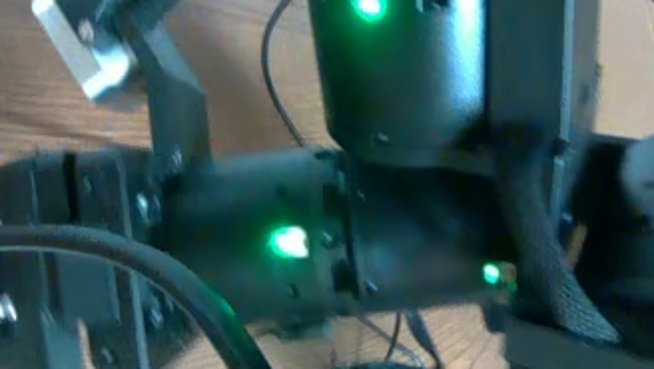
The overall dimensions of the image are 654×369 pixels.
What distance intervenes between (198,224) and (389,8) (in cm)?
8.6

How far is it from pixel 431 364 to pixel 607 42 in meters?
0.554

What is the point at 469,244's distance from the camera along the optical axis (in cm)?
17.9

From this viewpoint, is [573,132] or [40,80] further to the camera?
[40,80]

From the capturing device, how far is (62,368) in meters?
0.177

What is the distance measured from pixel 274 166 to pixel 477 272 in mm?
67

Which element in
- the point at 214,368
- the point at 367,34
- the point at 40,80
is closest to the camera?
the point at 367,34

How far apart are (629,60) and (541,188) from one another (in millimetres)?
874

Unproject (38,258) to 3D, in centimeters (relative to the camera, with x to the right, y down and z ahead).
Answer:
(-7.6, 1.9, 16.7)

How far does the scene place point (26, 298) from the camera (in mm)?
171

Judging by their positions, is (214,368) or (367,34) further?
(214,368)

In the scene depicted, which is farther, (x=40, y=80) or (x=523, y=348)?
(x=40, y=80)

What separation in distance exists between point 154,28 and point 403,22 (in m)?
0.099

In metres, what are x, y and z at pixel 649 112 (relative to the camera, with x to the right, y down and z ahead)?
(0.442, -0.099, 0.909)

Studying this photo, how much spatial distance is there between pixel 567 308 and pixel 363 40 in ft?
0.256

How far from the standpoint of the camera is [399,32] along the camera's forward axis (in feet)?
0.471

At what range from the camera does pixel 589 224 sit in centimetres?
18.1

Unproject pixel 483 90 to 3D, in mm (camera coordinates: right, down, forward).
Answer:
(36, -22, 151)

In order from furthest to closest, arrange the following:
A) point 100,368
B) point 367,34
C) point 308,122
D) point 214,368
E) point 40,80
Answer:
point 308,122 > point 214,368 > point 40,80 > point 100,368 > point 367,34

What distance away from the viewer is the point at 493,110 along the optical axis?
6.01 inches

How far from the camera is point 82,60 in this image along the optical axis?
197 mm

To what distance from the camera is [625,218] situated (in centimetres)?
16.9

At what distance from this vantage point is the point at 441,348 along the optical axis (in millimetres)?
692
